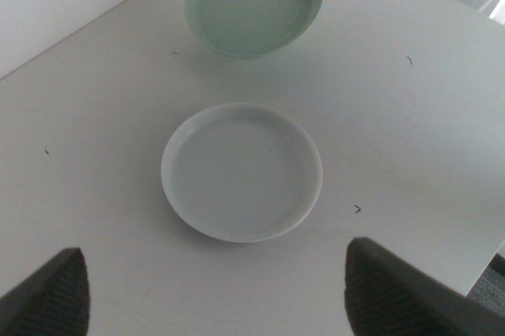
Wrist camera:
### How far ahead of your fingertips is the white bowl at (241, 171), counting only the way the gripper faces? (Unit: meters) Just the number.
0.392

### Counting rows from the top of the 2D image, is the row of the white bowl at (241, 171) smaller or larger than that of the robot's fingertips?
smaller

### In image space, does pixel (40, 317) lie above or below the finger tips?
below

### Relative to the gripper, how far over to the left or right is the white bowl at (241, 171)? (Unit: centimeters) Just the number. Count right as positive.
4.2

